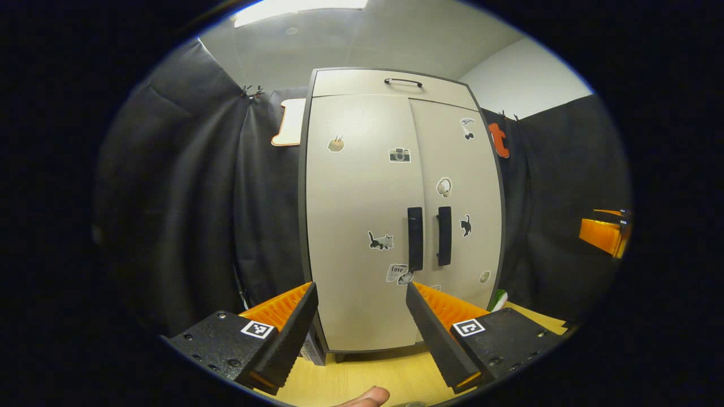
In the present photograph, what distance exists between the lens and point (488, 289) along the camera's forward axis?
34.9cm

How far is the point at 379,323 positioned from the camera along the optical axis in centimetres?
32.8

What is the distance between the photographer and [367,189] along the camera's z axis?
0.341 m

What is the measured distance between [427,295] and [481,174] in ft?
1.260

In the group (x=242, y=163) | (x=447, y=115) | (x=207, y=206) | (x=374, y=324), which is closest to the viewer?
(x=374, y=324)

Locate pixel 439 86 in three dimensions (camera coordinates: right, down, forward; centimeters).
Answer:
(23.9, -41.8, 39.6)

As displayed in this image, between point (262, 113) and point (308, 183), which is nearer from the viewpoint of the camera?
point (308, 183)

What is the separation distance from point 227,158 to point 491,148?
0.954 m

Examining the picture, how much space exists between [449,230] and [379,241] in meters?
0.140

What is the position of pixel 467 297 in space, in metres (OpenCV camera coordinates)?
(0.268, 0.261, 0.342)

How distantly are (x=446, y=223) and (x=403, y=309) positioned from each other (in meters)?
0.233

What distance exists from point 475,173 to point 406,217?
8.75 inches

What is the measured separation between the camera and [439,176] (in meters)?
0.359

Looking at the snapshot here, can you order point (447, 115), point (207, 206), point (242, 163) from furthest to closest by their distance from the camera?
point (242, 163)
point (207, 206)
point (447, 115)

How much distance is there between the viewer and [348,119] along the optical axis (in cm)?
35.3

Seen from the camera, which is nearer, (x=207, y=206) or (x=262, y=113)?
(x=207, y=206)

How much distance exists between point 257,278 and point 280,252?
7.11 inches

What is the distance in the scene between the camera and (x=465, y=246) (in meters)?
0.350

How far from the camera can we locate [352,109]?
357 millimetres

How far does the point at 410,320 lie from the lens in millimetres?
333

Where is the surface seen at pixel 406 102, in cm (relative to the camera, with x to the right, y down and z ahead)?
(11.3, -29.3, 37.1)

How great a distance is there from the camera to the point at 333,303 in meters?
0.325

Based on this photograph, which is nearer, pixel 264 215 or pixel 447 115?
pixel 447 115
